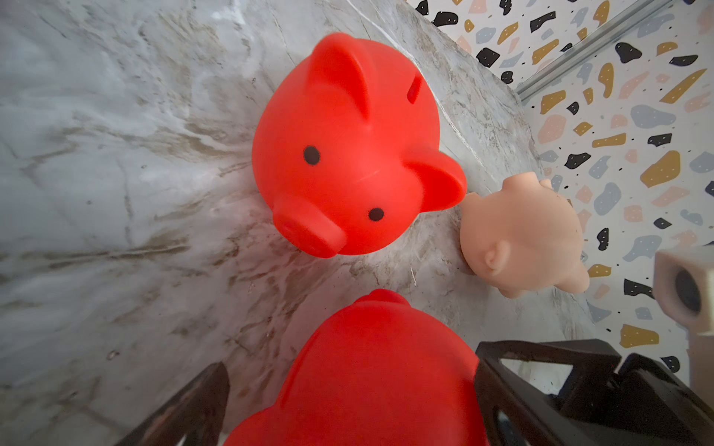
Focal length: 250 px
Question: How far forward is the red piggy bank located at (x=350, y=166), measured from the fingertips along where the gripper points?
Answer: It's 41 mm.

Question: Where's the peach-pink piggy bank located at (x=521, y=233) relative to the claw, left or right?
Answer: Looks like right.

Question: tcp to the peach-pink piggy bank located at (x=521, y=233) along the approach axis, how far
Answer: Looks like 132 mm.

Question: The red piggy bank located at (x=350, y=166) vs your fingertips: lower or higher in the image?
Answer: In the image, the red piggy bank located at (x=350, y=166) appears higher than the fingertips.

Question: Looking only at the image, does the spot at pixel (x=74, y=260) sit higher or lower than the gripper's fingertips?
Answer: In the image, the spot at pixel (x=74, y=260) appears higher than the gripper's fingertips.

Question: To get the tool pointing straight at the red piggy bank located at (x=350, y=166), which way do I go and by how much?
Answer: Move the gripper 1 mm to the left and 64 mm up.

